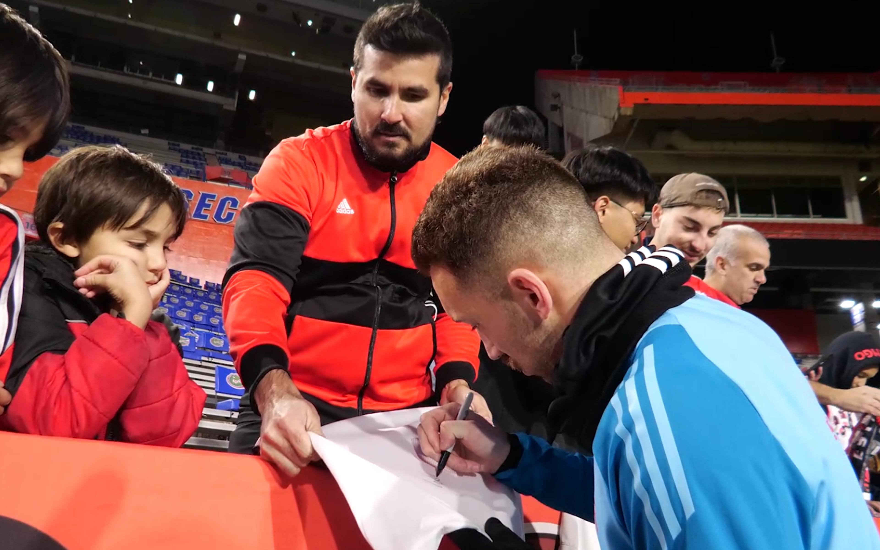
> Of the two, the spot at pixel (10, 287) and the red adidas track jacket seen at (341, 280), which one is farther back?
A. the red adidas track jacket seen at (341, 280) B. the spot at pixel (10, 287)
A. the red adidas track jacket seen at (341, 280)
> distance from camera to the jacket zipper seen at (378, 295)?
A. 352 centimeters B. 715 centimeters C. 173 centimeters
C. 173 centimeters
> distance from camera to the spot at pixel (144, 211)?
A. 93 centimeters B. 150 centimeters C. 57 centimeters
B. 150 centimeters
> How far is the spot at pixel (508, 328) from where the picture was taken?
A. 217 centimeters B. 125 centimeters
B. 125 centimeters
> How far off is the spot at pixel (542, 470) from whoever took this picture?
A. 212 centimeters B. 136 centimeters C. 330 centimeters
B. 136 centimeters
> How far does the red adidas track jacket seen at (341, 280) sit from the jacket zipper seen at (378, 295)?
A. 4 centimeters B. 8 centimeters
B. 8 centimeters
